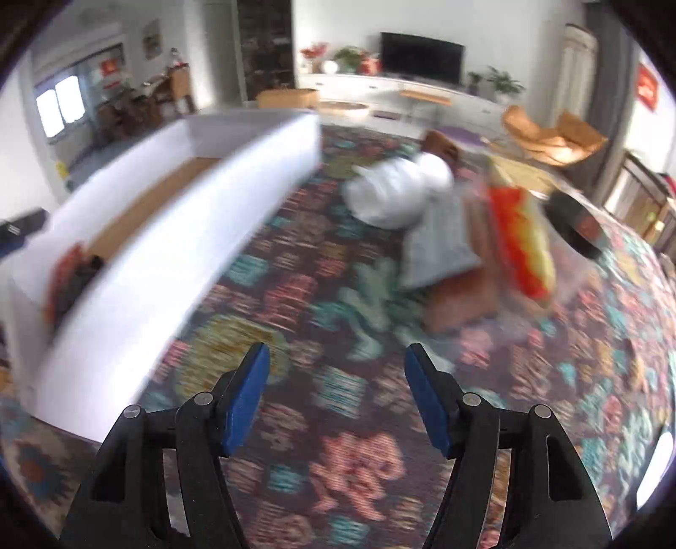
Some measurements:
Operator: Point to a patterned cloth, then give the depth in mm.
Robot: x=359, y=464, 162 mm
